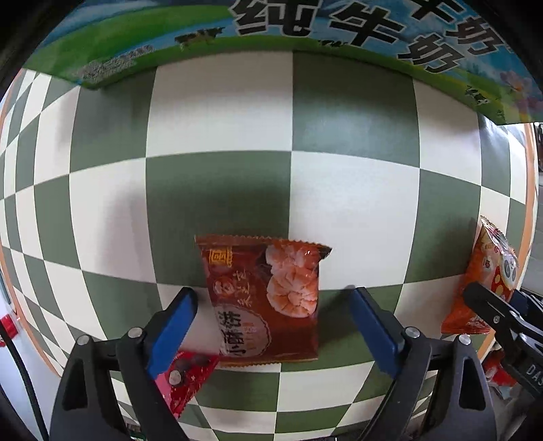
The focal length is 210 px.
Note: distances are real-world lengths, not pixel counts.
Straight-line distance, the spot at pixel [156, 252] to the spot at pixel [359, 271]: 13.9 cm.
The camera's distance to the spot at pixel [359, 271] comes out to 13.2 cm.
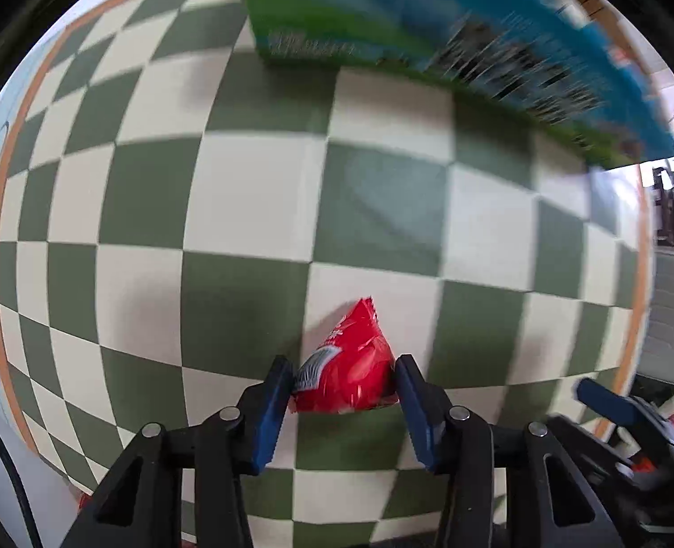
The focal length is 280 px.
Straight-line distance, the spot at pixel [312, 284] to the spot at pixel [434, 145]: 11.8 cm.
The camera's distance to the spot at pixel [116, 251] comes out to 14.1 cm.
